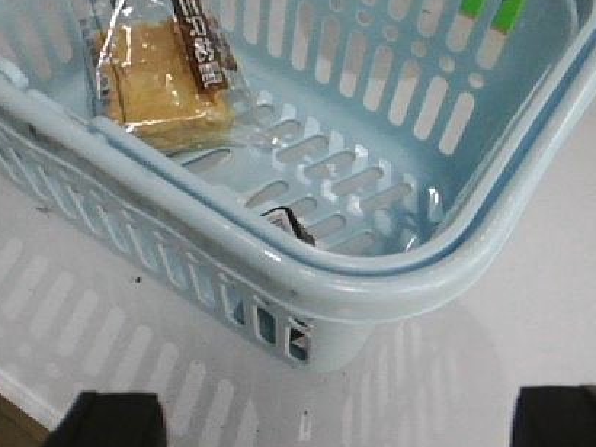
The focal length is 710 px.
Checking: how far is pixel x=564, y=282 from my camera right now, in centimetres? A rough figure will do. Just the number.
45
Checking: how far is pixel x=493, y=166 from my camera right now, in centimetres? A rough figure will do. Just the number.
26
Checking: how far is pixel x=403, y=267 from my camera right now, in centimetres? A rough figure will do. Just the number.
23
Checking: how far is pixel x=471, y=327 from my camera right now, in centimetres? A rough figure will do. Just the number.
43
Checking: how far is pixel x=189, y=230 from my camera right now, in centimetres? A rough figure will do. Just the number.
24
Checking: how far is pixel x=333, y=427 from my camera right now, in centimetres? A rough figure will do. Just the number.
39
